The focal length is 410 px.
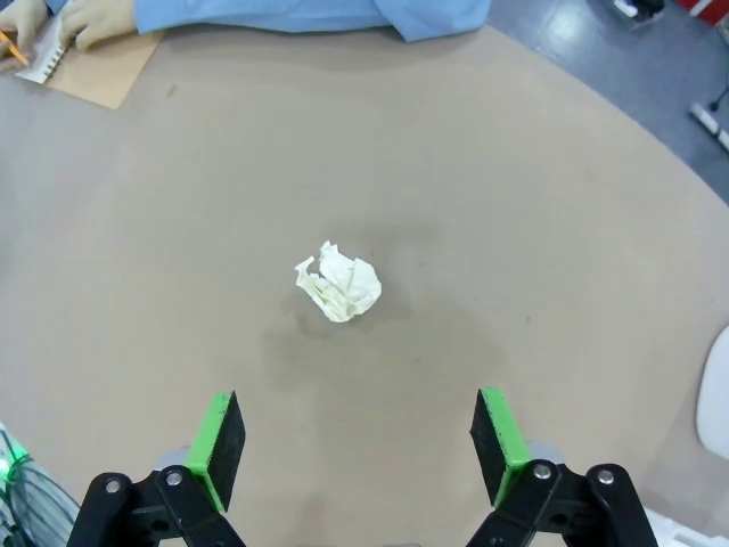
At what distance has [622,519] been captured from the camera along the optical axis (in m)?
0.069

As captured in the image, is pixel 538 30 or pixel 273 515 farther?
pixel 538 30

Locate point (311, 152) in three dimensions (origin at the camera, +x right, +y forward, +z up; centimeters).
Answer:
(-4.2, 30.7, 10.1)

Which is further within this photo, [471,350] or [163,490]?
[471,350]

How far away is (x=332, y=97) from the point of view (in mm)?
308

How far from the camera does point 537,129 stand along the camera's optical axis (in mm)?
299

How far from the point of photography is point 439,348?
11.77 inches

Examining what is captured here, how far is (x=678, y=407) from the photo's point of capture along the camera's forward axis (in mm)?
286

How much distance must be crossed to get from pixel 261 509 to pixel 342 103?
0.339 m

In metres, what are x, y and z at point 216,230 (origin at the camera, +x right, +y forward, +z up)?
(-0.117, 0.309, 0.041)

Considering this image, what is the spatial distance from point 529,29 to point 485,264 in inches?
53.66

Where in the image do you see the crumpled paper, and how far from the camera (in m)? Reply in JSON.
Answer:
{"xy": [338, 286], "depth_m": 0.282}

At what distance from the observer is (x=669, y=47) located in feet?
3.847

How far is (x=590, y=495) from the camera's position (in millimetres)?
81

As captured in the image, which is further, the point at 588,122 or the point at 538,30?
the point at 538,30

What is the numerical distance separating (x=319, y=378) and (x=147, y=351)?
14.9 cm

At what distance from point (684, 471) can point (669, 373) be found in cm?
11.1

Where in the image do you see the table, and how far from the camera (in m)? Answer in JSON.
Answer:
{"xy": [513, 228], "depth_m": 0.298}

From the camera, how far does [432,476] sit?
0.297 m
